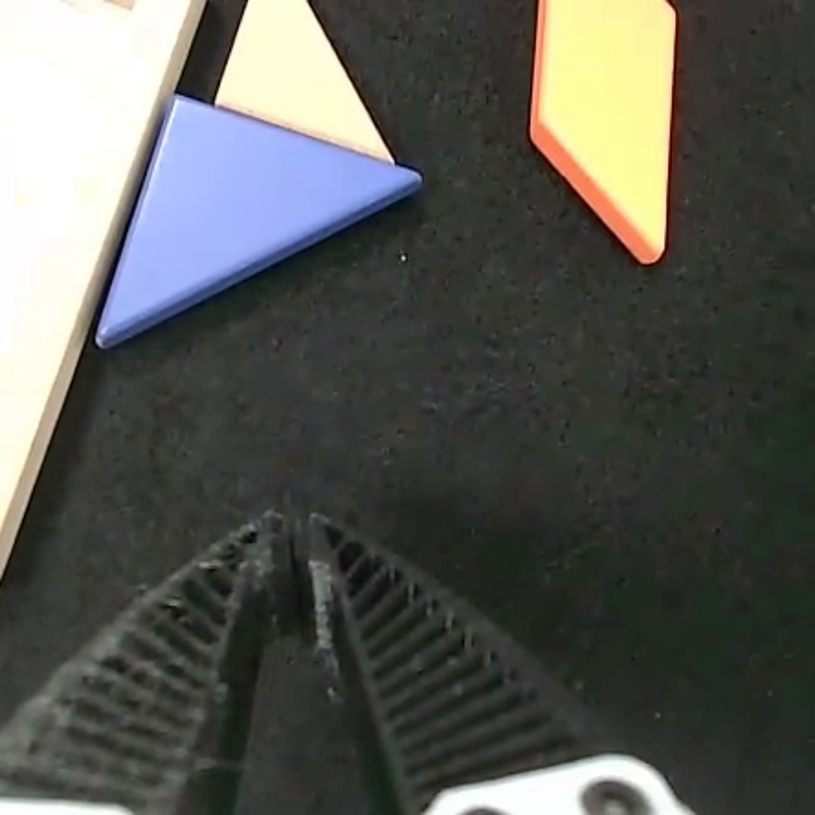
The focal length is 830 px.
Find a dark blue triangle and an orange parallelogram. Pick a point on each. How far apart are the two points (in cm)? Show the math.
Dark blue triangle: pixel (250, 202), depth ≈ 15.1 cm
Orange parallelogram: pixel (606, 109), depth ≈ 16.2 cm
Difference in the image plane ≈ 7.1 cm
Depth difference = 16.2 − 15.1 = 1.1 cm
Distance = √(difference in the image plane² + depth difference²) = √(7.1² + 1.1²) = 7.2 cm
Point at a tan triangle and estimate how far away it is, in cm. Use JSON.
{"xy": [294, 72], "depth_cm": 15.4}
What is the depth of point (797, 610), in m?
0.16
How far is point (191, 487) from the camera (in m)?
0.15
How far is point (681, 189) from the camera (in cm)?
16.6
